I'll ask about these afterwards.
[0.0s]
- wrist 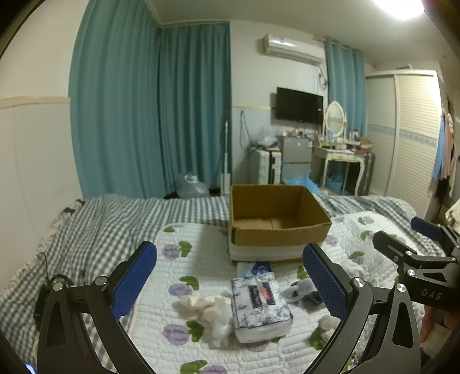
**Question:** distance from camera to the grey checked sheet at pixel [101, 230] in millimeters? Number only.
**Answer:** 376

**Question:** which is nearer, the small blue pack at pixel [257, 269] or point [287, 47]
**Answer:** small blue pack at pixel [257, 269]

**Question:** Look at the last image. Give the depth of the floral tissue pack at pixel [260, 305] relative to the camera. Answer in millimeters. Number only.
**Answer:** 224

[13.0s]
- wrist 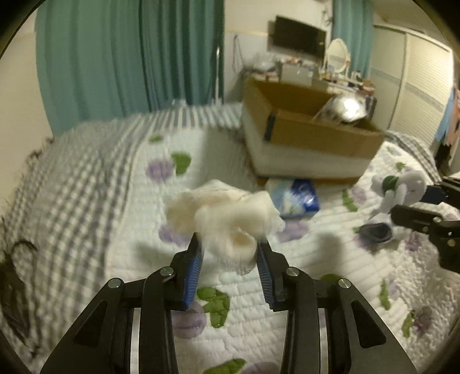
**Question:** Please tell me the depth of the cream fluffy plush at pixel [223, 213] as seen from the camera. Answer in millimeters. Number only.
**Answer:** 101

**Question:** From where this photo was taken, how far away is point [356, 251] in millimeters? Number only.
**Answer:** 173

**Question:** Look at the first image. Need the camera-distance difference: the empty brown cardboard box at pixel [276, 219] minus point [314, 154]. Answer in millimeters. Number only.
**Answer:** -1583

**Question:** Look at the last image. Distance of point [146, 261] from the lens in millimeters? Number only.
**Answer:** 162

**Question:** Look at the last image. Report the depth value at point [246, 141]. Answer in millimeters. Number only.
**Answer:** 290

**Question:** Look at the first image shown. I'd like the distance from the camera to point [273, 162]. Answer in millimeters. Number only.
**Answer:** 1862

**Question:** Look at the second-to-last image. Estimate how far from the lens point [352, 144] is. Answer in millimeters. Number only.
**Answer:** 1940

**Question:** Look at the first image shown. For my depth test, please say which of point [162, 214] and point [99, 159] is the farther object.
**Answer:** point [99, 159]

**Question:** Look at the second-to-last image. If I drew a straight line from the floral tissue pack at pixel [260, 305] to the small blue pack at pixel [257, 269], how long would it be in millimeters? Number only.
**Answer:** 120

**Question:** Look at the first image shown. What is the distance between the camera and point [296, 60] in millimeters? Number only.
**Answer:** 1755

